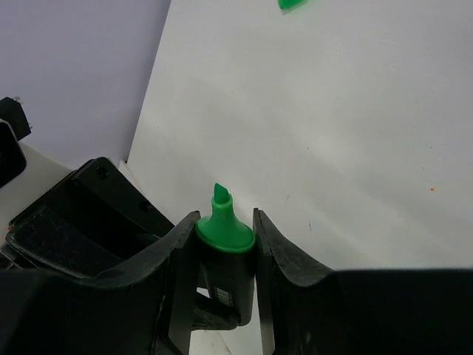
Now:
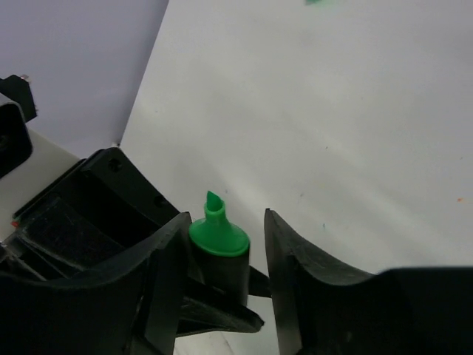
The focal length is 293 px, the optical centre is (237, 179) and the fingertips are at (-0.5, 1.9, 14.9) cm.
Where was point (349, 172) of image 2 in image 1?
[332, 171]
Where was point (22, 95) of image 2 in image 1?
[14, 114]
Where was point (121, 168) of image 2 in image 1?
[108, 175]
